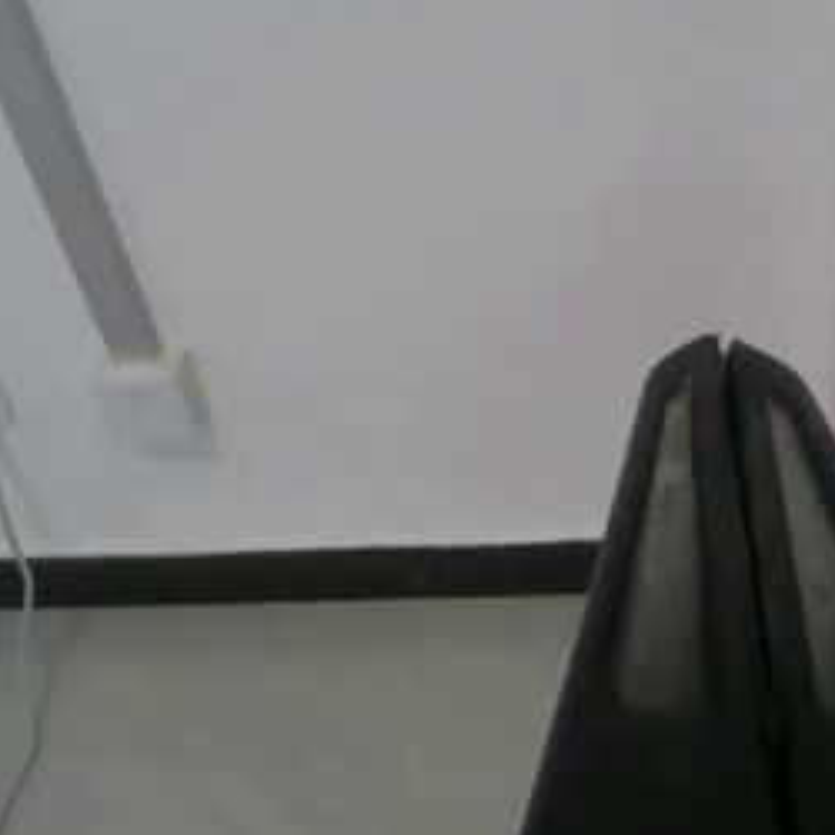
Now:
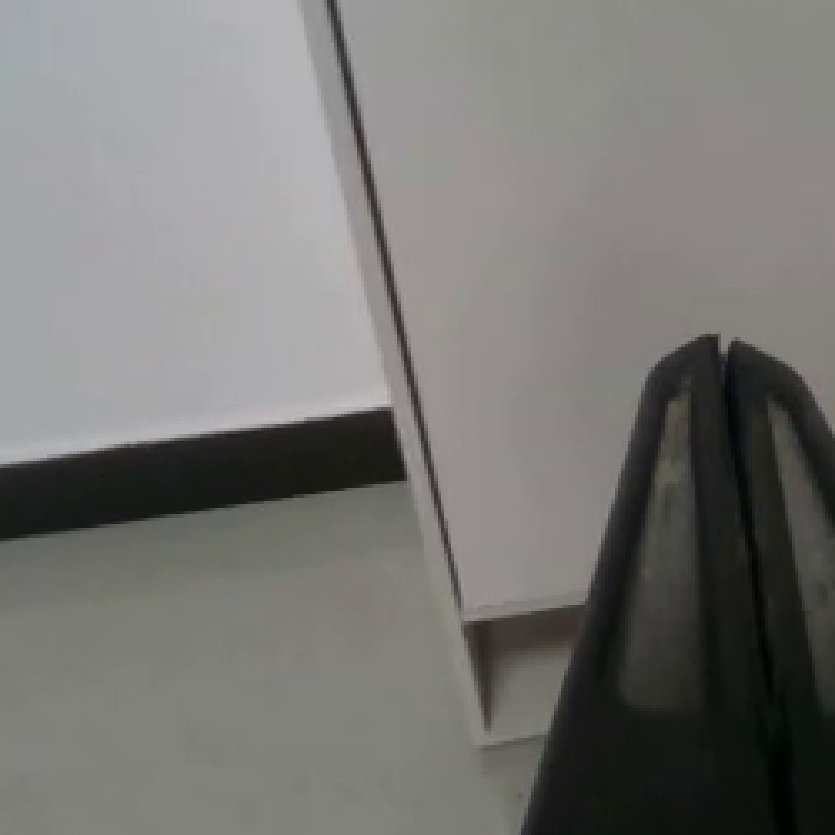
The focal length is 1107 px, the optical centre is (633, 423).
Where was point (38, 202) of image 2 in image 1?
[584, 368]
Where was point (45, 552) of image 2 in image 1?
[505, 613]
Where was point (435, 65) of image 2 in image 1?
out of view
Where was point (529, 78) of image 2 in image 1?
out of view
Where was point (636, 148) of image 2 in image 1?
out of view
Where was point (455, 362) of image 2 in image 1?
out of view
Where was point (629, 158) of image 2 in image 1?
out of view
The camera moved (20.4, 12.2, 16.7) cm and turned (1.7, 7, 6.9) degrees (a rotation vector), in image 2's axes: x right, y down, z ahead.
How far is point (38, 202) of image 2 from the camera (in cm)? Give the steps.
Match in image 1: (584, 368)
Lens distortion: small
Corrected for the turn = (584, 368) rotated by (-1.7, -7, -6.9) degrees = (443, 415)
Disparity in x = 443 - 38 = 405 px
Pixels from centre = 443 - 633 = -190 px
Depth = (focal length * move right - pixels from centre * move ahead) / disparity = (1107 * 20.4 - (-190) * 16.7) / 405 = (22582.8 - (-3173)) / 405 = 25755.8 / 405 = 63.6 cm
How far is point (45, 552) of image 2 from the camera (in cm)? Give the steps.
Match in image 1: (505, 613)
Lens distortion: small
Corrected for the turn = (505, 613) rotated by (-1.7, -7, -6.9) degrees = (391, 674)
Disparity in x = 391 - 45 = 346 px
Pixels from centre = 391 - 633 = -242 px
Depth = (focal length * move right - pixels from centre * move ahead) / disparity = (1107 * 20.4 - (-242) * 16.7) / 346 = (22582.8 - (-4041.4)) / 346 = 26624.2 / 346 = 76.9 cm
